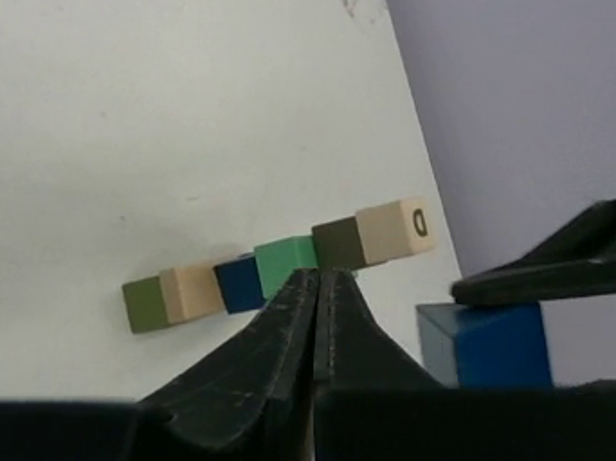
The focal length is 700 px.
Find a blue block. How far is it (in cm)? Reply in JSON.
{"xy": [472, 346], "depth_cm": 17.9}
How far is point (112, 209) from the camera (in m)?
0.42
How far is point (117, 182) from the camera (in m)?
0.43
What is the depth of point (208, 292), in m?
0.41
